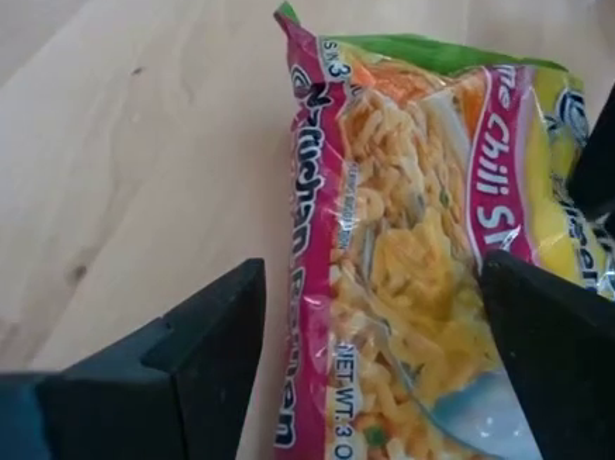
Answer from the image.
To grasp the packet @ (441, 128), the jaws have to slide right.
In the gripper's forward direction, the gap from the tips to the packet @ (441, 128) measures two centimetres.
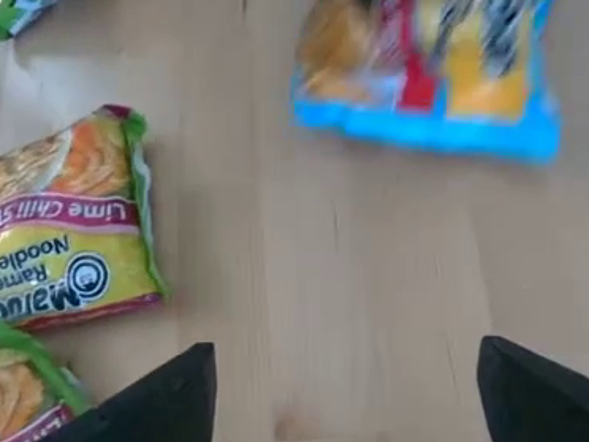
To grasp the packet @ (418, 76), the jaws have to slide right.
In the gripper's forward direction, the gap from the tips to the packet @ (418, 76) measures fourteen centimetres.
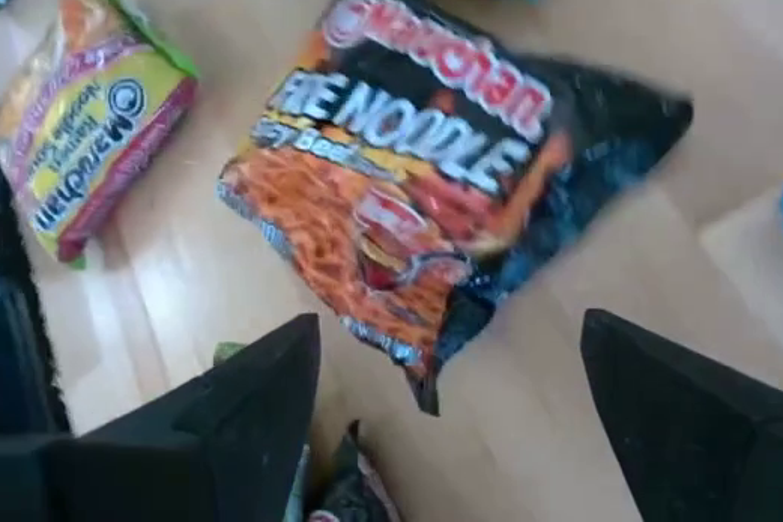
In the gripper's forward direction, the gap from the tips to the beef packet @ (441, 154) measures five centimetres.
